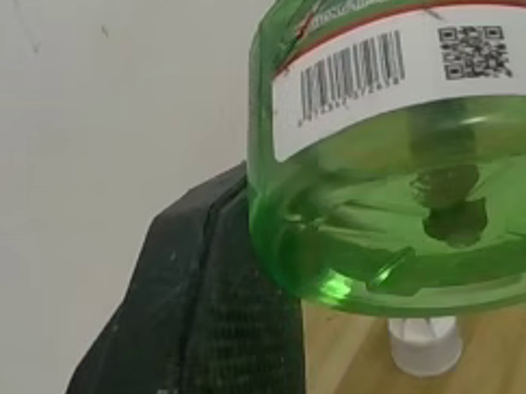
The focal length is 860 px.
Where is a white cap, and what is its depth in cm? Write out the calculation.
Position in the image: (427, 345)
Edges: (393, 348), (462, 345)
Size in pixels = sqrt((462 - 393)^2 + (348 - 345)^2) = 69 px
Real size ≈ 2.8 cm
Depth = focal length * real size / size in pixels = 860 * 2.8 / 69 = 34.9 cm
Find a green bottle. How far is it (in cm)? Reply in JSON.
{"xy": [453, 159], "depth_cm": 7.8}
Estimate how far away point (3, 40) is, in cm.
29.2
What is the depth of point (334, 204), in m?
0.08
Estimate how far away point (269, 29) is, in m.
0.09
